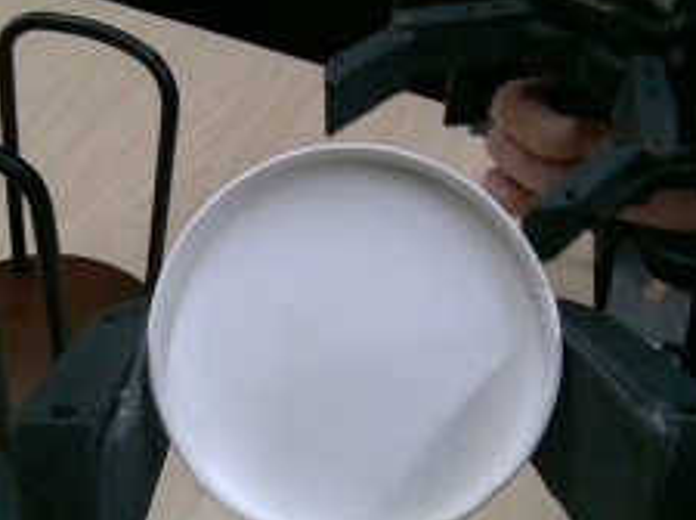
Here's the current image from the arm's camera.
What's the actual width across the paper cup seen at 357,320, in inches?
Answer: 2.0 in
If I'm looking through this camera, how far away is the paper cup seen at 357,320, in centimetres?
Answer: 8.6 cm
